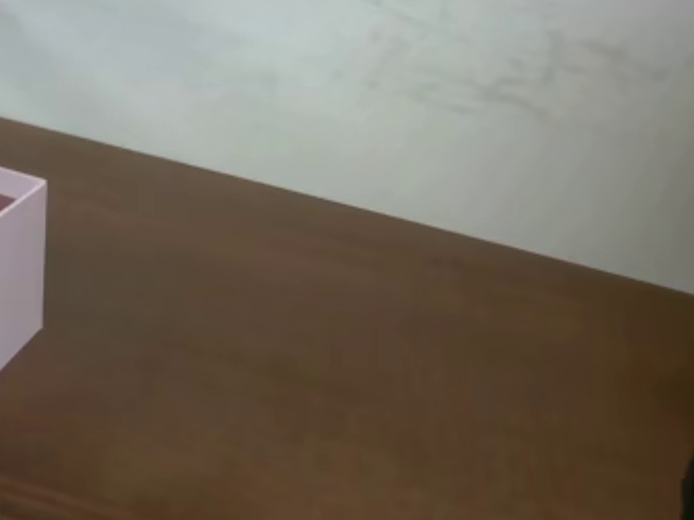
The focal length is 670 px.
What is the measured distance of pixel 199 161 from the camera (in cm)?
61.9

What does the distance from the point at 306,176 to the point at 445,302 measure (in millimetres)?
189

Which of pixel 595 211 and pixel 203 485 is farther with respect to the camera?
pixel 595 211

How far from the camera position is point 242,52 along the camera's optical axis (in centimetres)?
57.2

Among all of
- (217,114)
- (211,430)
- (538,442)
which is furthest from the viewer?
(217,114)

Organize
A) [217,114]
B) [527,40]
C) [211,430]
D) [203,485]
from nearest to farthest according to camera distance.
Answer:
[203,485] → [211,430] → [527,40] → [217,114]

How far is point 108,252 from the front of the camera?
45.3cm

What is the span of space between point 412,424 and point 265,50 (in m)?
0.348

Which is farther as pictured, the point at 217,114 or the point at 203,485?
the point at 217,114

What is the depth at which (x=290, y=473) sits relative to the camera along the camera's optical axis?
325 mm

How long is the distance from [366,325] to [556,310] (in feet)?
0.593

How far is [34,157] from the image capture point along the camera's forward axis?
546 millimetres

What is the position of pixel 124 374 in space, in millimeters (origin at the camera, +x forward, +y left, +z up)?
(354, 119, -61)

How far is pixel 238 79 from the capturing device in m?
0.582

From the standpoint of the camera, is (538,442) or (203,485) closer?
(203,485)

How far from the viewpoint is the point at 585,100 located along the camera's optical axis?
57.2 centimetres

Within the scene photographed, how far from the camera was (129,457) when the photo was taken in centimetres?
30.7

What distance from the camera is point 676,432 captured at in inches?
17.38

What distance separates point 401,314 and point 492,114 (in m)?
0.212

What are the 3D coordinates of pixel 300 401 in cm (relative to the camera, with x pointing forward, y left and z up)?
(37.3, 2.6, -7.9)

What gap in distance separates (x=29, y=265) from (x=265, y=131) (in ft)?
1.006

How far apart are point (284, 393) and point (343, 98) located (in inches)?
11.93

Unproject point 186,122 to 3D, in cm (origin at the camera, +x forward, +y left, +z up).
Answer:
(60.3, 14.6, 12.5)
